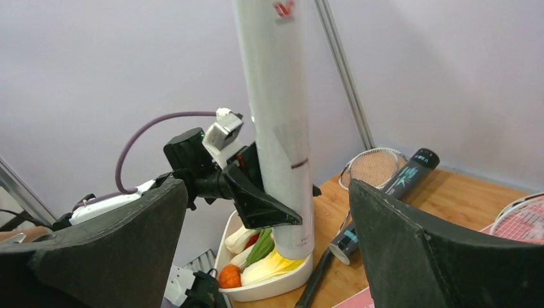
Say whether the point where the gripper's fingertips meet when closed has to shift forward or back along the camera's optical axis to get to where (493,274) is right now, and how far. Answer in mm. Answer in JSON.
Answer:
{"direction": "back", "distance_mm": 109}

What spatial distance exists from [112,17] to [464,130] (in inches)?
38.06

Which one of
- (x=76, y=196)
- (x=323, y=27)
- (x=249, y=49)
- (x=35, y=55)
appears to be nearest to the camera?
(x=249, y=49)

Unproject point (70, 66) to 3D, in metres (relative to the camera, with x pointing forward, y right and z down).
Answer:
(0.702, -0.513, -0.222)

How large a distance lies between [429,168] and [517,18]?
376 millimetres

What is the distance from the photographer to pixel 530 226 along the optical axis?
516 mm

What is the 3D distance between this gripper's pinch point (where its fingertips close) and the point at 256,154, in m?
0.273

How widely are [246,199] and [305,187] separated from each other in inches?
3.25

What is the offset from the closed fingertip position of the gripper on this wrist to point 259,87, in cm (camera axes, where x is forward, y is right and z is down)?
(12.9, -0.4, -8.4)

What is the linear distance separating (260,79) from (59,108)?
0.696m

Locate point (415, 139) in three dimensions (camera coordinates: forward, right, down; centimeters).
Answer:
(87.9, 46.9, -4.1)

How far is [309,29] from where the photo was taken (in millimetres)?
926

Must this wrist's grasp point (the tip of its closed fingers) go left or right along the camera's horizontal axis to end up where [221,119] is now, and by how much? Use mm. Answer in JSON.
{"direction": "left", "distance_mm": 59}

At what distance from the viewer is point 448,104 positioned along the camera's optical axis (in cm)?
71.1

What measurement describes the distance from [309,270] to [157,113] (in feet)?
1.954

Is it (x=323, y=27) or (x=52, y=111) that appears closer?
(x=52, y=111)

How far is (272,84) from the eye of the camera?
0.894 feet

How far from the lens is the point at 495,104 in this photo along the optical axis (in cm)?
61.2

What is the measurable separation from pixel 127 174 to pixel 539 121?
100.4 centimetres

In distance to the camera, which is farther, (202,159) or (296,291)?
(296,291)

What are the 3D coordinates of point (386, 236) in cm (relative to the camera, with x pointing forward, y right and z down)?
(7.2, 3.1, 2.2)

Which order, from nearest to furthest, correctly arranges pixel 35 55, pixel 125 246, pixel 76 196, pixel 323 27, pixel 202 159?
pixel 125 246 < pixel 202 159 < pixel 35 55 < pixel 76 196 < pixel 323 27

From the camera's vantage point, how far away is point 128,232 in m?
0.082

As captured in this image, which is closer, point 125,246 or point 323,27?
point 125,246

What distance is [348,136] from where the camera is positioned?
1076 millimetres

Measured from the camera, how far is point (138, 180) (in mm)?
816

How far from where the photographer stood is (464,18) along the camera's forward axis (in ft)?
1.905
